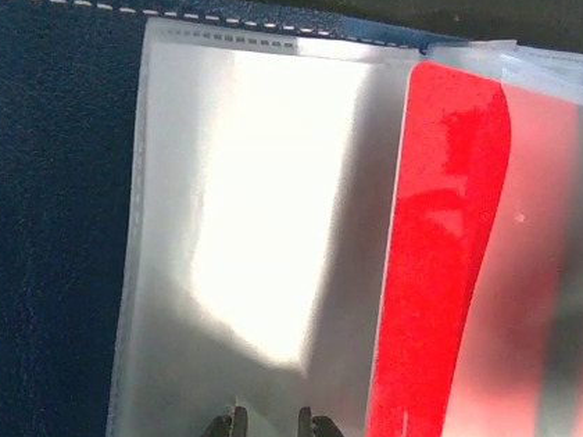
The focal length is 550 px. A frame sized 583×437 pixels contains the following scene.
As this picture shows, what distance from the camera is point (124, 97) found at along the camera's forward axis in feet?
0.26

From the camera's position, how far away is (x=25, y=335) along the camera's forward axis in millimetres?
77

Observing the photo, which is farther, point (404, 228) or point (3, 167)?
point (404, 228)

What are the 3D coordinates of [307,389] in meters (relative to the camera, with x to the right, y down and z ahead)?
(0.003, 0.031, 0.096)

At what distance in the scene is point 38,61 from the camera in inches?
2.98

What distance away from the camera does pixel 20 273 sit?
7.6 cm

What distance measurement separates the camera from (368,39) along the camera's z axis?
94mm

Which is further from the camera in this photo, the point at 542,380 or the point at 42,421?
the point at 542,380

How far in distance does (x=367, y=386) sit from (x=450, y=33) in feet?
0.22

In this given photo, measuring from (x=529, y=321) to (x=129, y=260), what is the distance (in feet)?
0.25

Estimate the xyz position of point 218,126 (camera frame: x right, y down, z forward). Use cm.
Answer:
(-1.1, -1.4, 8.3)

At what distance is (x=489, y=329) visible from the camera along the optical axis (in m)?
0.10

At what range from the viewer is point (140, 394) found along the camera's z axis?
85 mm

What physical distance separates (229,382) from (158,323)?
16 mm

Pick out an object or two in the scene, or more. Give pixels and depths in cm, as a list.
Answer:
- open card holder (32, 265): 7.7 cm

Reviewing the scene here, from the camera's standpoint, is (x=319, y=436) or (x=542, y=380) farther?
(x=542, y=380)

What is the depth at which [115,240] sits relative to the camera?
0.265ft

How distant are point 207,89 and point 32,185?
0.03 m
